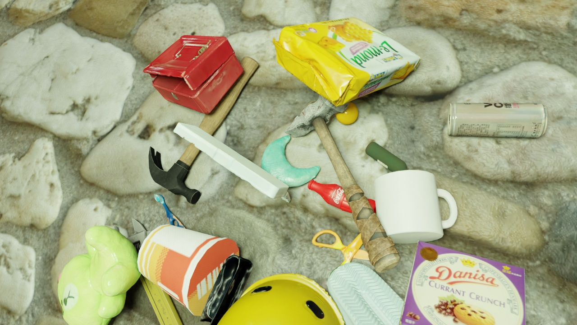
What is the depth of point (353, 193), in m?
0.618
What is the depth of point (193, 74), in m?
0.754
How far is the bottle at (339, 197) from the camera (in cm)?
68.1
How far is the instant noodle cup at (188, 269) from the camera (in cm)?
67.2
